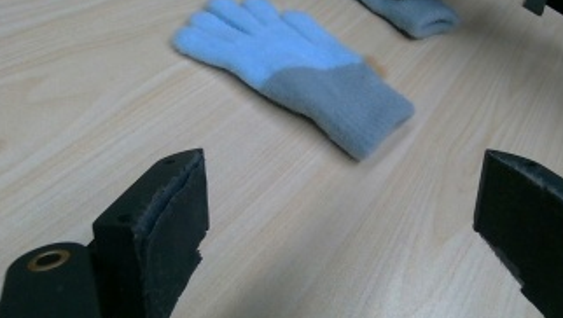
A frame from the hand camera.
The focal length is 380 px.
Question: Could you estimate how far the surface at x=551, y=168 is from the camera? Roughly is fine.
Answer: 23 cm

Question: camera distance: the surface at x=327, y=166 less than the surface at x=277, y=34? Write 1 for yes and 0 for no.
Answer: 1

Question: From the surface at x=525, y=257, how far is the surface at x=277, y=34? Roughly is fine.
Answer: 18 cm

